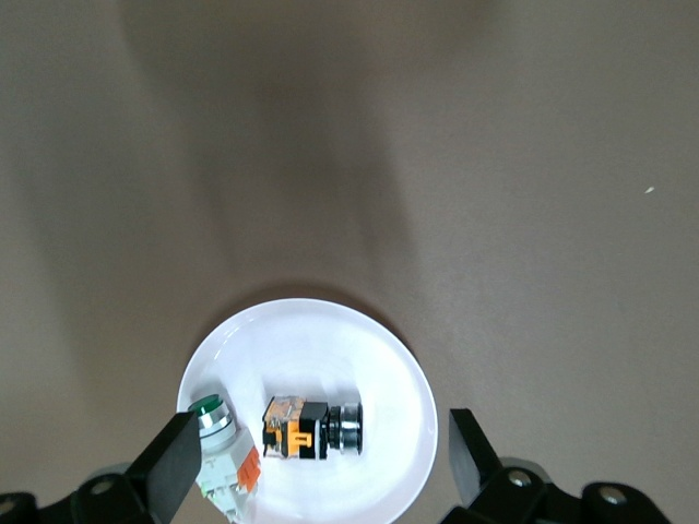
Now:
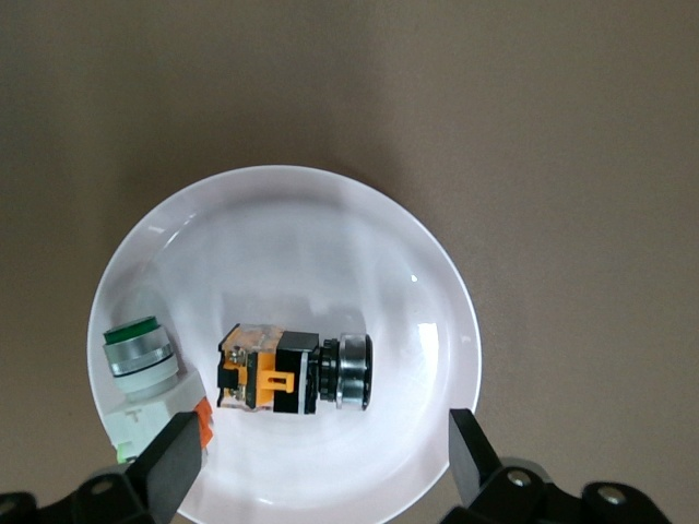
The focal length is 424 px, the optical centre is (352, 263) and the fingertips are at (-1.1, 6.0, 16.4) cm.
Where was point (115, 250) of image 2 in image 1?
[193, 353]
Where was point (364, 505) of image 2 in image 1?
[365, 518]
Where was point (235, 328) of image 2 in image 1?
[272, 400]
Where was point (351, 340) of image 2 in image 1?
[348, 407]
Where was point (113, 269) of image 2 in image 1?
[191, 365]
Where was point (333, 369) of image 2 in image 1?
[337, 428]
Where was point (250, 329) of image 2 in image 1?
[282, 401]
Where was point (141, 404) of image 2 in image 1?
[215, 456]
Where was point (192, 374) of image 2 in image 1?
[245, 431]
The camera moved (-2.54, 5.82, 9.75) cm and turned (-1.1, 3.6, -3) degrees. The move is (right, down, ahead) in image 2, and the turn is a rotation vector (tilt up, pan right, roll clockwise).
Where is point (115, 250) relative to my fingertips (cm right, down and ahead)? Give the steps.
In image 1: (193, 353)
Lens distortion: small
With the camera's turn undone = (193, 353) rotated by (1.1, -3.6, 3) degrees = (158, 337)
Disparity in y = 337 - 250 = 87 px
Pixels from centre = 337 - 263 = 74 px
Depth = (focal length * move down - pixels from centre * move ahead) / disparity = (424 * 5.82 - 74 * 9.75) / 87 = (2467.68 - 721.5) / 87 = 1746.18 / 87 = 20.1 cm
Right of the camera = (x - centre x) * depth / focal length = (115 - 352) * 20.1 / 424 = -11.2 cm
Down from the camera = (y - centre y) * depth / focal length = (250 - 263) * 20.1 / 424 = -0.6 cm
Offset = (right, down, depth) - fingertips = (-11.2, -0.6, 20.1) - (-1.1, 6.0, 16.4) = (-10.1, -6.6, 3.7) cm
Between the fingers? no
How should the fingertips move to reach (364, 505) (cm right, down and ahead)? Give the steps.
In image 1: (365, 518)
Lens distortion: small
With the camera's turn undone = (365, 518) rotated by (1.1, -3.6, 3) degrees = (325, 507)
Disparity in x = 325 - 364 = -39 px
Pixels from centre = 325 - 352 = -27 px
Depth = (focal length * move right - pixels from centre * move ahead) / disparity = (424 * (-2.54) - (-27) * 9.75) / (-39) = (-1076.96 - (-263.25)) / (-39) = -813.71 / (-39) = 20.9 cm
Right of the camera ≈ 0.6 cm
Down from the camera ≈ 12.1 cm
Offset = (right, down, depth) - fingertips = (0.6, 12.1, 20.9) - (-1.1, 6.0, 16.4) = (1.7, 6.1, 4.5) cm
Between the fingers? no
